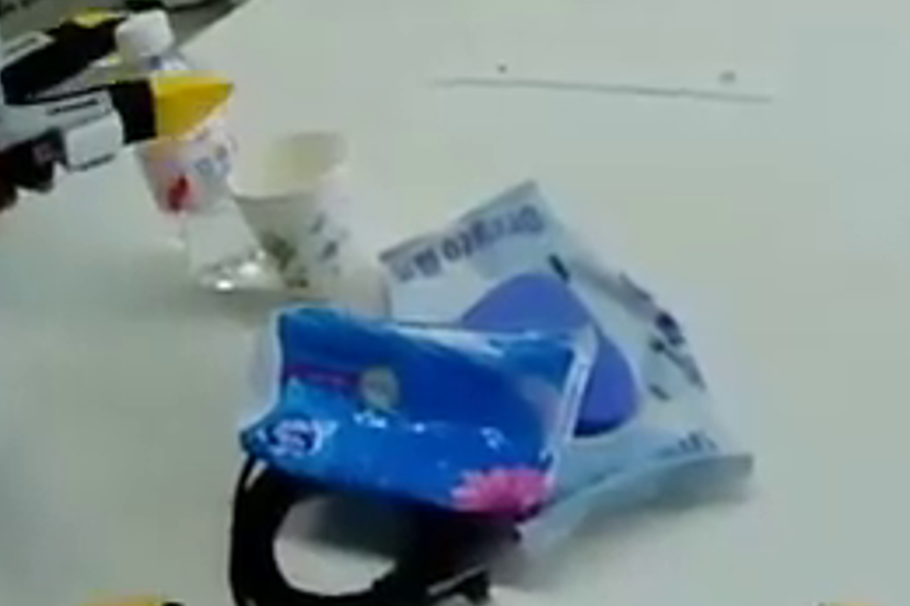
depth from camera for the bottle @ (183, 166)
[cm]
39.0 centimeters.
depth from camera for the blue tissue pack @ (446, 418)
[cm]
29.9 centimeters.
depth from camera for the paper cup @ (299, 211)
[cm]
38.0 centimeters.
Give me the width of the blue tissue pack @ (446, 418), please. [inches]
2.8 inches.
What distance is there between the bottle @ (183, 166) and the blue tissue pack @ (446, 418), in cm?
21.8 centimeters.
